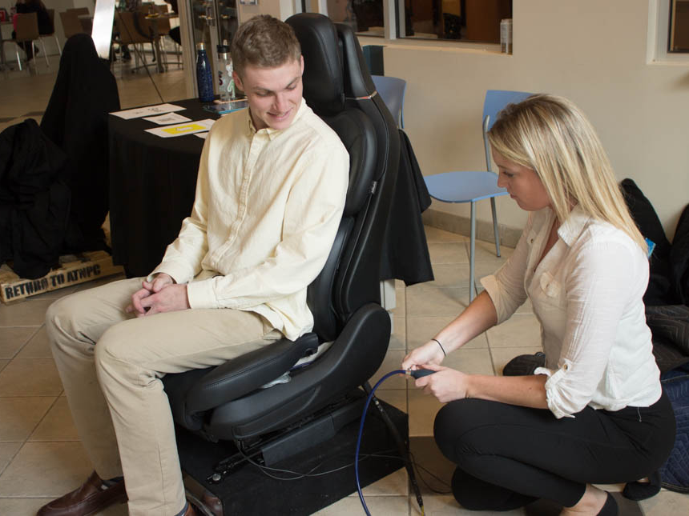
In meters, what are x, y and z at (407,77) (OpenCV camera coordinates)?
(0.32, -0.93, 3.81)

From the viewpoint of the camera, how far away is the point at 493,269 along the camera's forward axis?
132 inches

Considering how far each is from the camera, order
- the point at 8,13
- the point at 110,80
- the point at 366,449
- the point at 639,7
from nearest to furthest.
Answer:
the point at 366,449 → the point at 639,7 → the point at 110,80 → the point at 8,13

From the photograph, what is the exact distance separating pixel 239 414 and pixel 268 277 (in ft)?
1.04

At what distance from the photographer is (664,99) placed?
9.46 feet

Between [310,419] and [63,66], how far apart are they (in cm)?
242

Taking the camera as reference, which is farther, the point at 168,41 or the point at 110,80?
the point at 168,41

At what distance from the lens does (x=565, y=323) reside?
156cm

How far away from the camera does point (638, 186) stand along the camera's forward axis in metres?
3.05

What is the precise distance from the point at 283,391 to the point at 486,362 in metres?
1.08

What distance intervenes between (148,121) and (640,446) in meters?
2.44

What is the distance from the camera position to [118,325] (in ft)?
5.58

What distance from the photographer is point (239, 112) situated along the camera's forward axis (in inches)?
79.4

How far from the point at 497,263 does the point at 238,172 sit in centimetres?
180

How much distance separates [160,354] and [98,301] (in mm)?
352

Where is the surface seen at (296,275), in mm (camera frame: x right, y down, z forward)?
(-113, 41, 1733)

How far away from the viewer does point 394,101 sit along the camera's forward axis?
3582 millimetres

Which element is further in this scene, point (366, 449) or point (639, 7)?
point (639, 7)

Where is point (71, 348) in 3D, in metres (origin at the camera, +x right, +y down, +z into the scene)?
(-0.68, 0.23, 1.86)

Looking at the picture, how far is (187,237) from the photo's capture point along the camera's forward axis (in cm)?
204

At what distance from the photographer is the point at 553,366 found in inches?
66.3

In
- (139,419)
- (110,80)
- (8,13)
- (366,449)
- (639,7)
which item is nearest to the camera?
(139,419)

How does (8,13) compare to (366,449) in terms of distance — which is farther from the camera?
(8,13)
